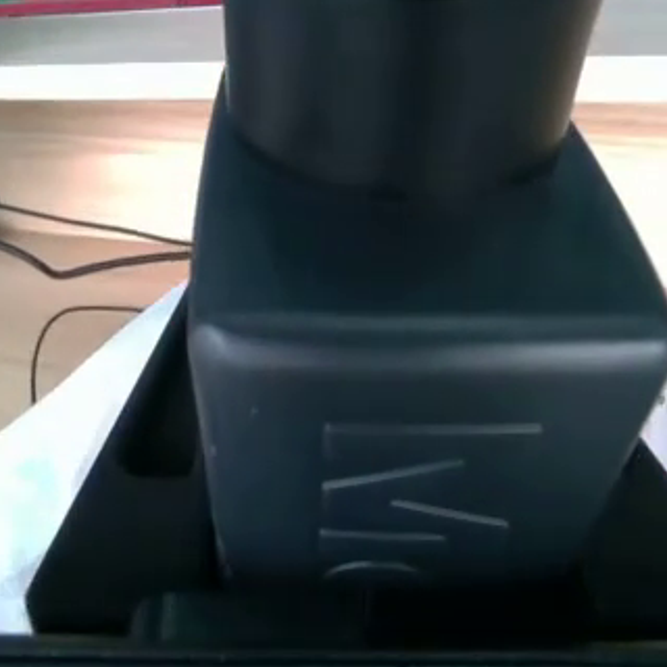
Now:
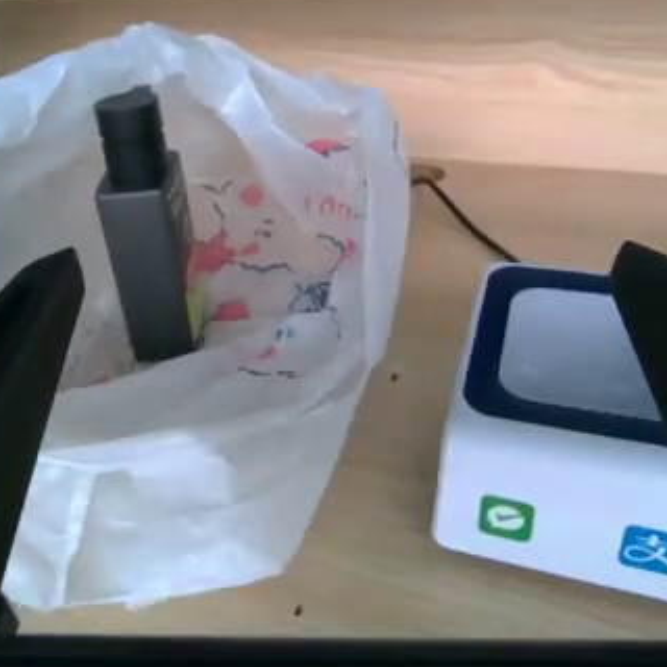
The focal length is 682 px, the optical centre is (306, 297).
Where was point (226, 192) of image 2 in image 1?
hidden
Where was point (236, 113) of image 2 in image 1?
hidden
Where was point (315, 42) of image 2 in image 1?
hidden
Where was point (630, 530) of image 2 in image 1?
out of view
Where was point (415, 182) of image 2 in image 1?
hidden
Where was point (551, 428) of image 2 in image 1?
out of view
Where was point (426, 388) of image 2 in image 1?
out of view
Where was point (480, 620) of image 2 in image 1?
out of view
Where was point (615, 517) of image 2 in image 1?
out of view
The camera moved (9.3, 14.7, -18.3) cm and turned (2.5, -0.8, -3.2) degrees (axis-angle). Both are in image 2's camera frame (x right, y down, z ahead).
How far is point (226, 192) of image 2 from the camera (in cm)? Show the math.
Match in image 1: hidden, so can't triangulate
Depth by eye ≈ 46.7 cm
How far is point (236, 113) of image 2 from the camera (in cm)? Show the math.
Match in image 1: hidden, so can't triangulate
Depth by eye ≈ 42.0 cm
